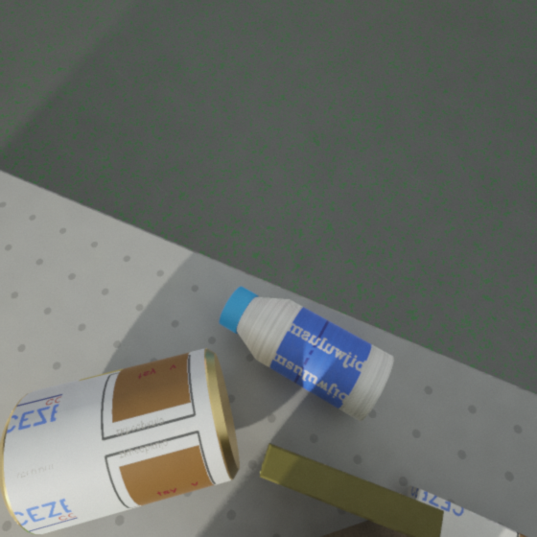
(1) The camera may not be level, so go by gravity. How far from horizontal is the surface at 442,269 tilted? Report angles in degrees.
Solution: 0
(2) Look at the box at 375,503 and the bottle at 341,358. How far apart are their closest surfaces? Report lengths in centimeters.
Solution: 3
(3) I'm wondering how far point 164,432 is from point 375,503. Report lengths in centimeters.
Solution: 10
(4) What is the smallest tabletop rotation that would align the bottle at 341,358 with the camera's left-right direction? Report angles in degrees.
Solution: 30
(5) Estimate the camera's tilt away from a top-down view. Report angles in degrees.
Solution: 24
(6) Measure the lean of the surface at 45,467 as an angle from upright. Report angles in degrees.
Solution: 79
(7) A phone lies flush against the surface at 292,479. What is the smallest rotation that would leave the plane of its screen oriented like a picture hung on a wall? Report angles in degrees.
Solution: 90
